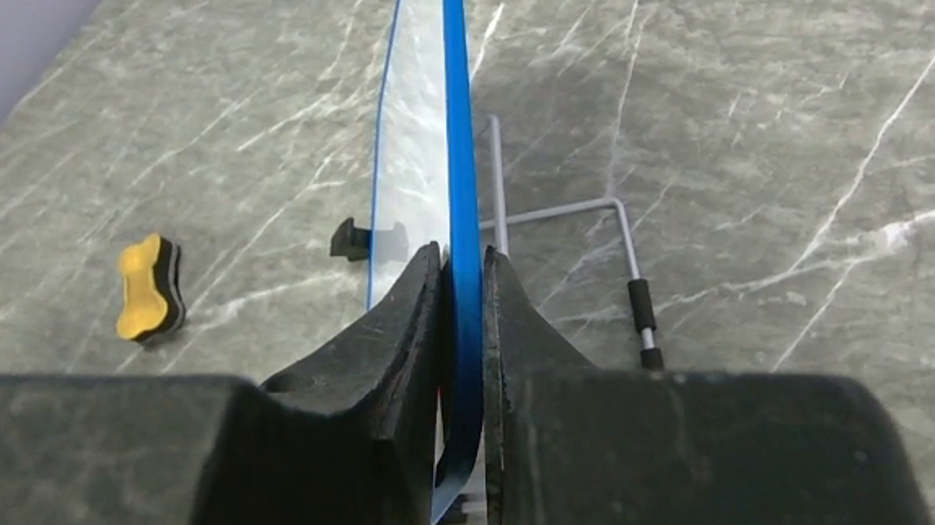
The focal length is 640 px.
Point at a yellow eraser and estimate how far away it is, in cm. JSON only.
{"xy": [147, 286], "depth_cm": 42.3}
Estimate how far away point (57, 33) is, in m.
0.662
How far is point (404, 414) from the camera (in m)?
0.078
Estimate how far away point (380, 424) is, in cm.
6.4
